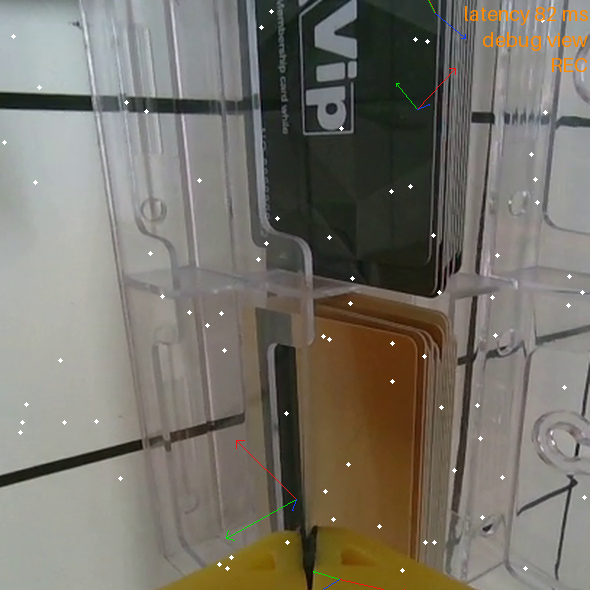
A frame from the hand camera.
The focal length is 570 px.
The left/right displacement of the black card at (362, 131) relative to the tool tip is 1.2 cm right.
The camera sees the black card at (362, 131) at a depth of 12.1 cm.
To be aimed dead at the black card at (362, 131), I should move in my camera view up.
